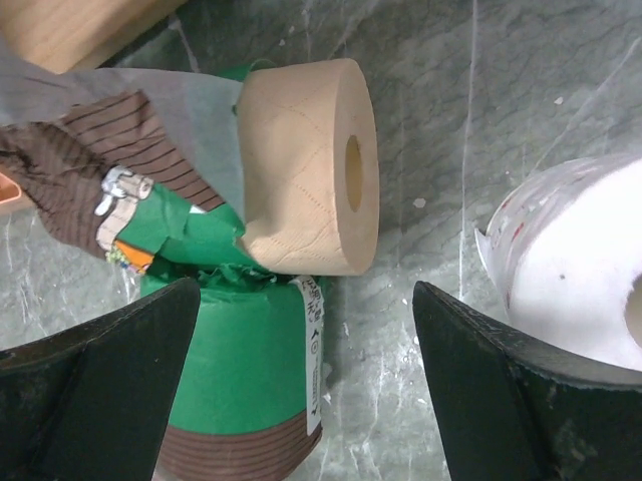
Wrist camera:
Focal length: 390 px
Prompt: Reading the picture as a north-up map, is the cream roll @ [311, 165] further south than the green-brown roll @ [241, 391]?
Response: No

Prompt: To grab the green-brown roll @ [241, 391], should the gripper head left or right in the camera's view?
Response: Left

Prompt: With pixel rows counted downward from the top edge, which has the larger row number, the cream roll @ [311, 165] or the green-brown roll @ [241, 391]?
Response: The green-brown roll

